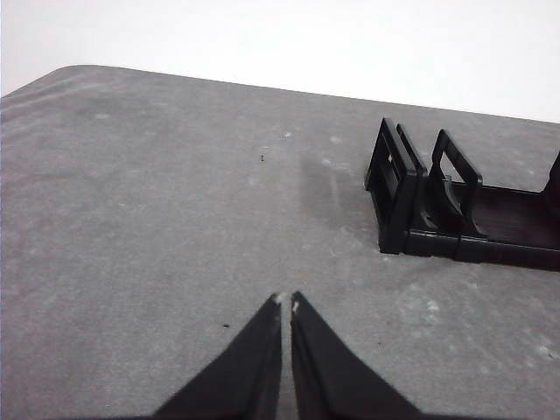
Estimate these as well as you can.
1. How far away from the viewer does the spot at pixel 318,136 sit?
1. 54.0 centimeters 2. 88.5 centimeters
1
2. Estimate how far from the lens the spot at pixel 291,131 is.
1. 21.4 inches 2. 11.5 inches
1
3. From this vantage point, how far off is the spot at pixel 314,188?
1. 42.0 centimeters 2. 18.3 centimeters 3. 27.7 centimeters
1
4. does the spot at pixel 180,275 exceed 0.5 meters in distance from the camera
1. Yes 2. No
2
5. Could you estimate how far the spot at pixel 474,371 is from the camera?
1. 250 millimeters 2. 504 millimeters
1
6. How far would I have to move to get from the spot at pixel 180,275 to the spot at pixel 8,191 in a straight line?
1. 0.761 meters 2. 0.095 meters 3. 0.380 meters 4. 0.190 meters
4
